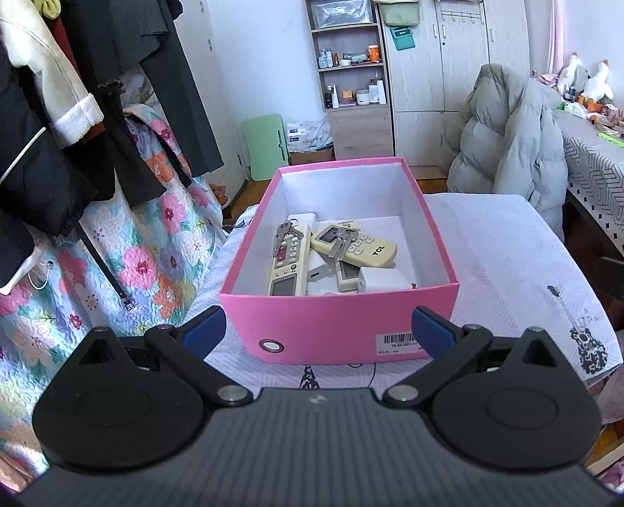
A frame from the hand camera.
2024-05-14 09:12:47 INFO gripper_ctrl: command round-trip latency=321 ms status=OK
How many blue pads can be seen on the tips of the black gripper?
There are two blue pads on the gripper.
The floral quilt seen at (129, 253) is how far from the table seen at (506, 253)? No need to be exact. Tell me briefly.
Somewhere around 97cm.
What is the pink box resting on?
The pink box is resting on a surface covered with a white patterned cloth.
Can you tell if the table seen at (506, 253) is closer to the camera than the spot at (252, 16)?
yes
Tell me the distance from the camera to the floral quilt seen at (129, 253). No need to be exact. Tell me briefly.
Around 79cm.
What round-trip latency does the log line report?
The log line reports a round-trip latency of 321 ms.
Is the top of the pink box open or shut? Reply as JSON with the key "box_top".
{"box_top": "open"}
